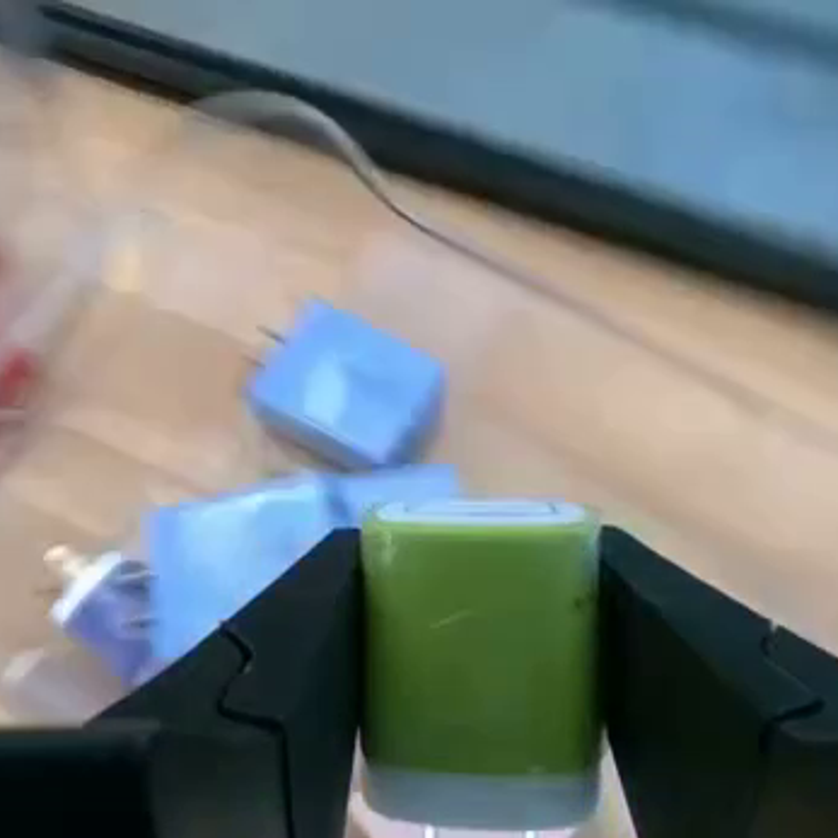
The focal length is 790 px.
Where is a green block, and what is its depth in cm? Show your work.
Position in the image: (479, 633)
Edge pixels: (368, 664), (595, 664)
Size in pixels = 595 − 368 = 227 px
Physical size ≈ 2.5 cm
Distance = focal length × physical size ÷ size in pixels = 790 × 2.5 ÷ 227 = 8.7 cm
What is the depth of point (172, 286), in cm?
33.2
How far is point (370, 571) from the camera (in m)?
0.090
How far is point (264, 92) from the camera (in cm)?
35.8
